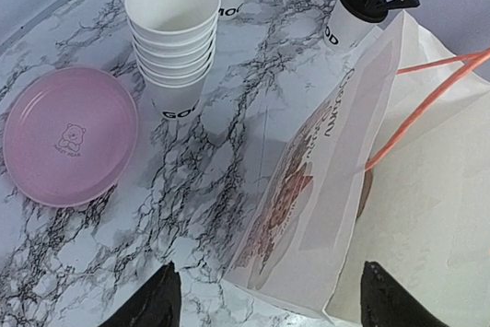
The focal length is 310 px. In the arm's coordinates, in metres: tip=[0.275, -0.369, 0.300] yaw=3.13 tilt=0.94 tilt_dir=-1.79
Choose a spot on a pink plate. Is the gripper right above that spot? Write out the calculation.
Pink plate: pixel (70, 134)
Spot straight below the gripper: (208, 271)
Offset right in the image ≈ -0.201 m
Offset up in the image ≈ 0.158 m
Image right, in the arm's axes = (cos(yaw), sin(yaw)) = (cos(3.13), sin(3.13)) = (-1.000, 0.012)
Image up, in the arm's axes = (-sin(yaw), cos(yaw)) = (-0.012, -1.000)
Move = offset right × image right + offset up × image up = -0.201 × (-1.000, 0.012) + 0.158 × (-0.012, -1.000) = (0.199, -0.160) m
Goal = tip + move = (0.275, -0.369) + (0.199, -0.160) = (0.474, -0.529) m
Distance to move = √(0.199² + (-0.160)²) = 0.255 m
Lined up (within 0.02 m)? 0.255 ≥ 0.02, so no
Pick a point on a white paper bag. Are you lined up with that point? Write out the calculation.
White paper bag: pixel (409, 196)
Spot straight below the gripper: (208, 271)
Offset right in the image ≈ 0.174 m
Offset up in the image ≈ 0.063 m
Image right, in the arm's axes = (cos(yaw), sin(yaw)) = (cos(3.13), sin(3.13)) = (-1.000, 0.012)
Image up, in the arm's axes = (-sin(yaw), cos(yaw)) = (-0.012, -1.000)
Move = offset right × image right + offset up × image up = 0.174 × (-1.000, 0.012) + 0.063 × (-0.012, -1.000) = (-0.175, -0.061) m
Goal = tip + move = (0.275, -0.369) + (-0.175, -0.061) = (0.100, -0.430) m
Distance to move = √((-0.175)² + (-0.061)²) = 0.185 m
Lined up (within 0.02 m)? 0.185 ≥ 0.02, so no
